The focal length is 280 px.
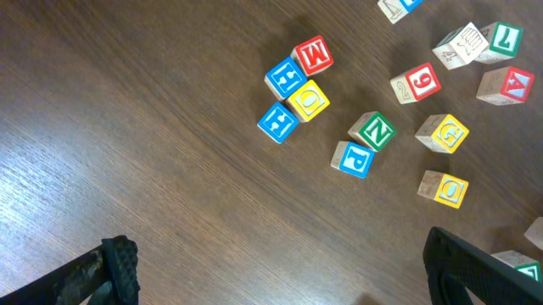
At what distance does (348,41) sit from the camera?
30.1cm

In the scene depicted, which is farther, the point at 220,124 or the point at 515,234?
the point at 515,234

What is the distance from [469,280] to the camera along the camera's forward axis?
7.2 cm

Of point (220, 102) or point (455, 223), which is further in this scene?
point (455, 223)

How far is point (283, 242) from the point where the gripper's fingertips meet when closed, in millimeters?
227

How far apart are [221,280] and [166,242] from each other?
0.247 ft

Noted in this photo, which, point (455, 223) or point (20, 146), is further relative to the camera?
point (455, 223)

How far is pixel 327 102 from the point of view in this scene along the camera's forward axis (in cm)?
27.4

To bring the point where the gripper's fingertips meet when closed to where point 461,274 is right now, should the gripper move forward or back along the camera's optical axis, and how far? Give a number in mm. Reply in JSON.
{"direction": "back", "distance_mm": 21}

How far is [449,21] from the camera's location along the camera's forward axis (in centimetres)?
30.7

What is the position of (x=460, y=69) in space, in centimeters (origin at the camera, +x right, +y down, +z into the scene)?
(21.5, -9.6, 31.1)

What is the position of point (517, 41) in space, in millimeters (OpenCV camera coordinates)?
(254, -115, 282)

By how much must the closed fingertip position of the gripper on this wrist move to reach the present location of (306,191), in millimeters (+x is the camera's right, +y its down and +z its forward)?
(39, 9, 214)

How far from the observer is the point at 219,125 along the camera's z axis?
0.975 feet

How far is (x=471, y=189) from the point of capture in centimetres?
32.3

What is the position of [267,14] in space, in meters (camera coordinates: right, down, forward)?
(-0.005, -0.148, 0.293)

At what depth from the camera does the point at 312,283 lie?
31.7cm

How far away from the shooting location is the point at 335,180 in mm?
310

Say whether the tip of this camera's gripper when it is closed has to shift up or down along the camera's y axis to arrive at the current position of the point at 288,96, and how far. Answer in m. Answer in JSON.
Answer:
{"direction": "up", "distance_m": 0.090}

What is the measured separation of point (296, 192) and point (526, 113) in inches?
11.30

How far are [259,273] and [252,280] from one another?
0.011 meters

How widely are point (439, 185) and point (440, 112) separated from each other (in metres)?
0.086

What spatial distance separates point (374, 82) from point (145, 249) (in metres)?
0.314

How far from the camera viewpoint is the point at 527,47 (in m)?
0.315

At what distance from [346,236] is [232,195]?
0.454 ft
